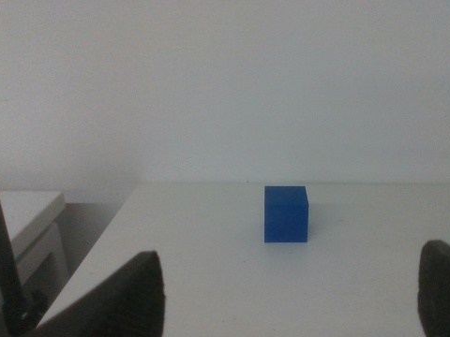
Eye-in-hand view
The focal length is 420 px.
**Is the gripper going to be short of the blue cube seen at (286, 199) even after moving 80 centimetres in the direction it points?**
no

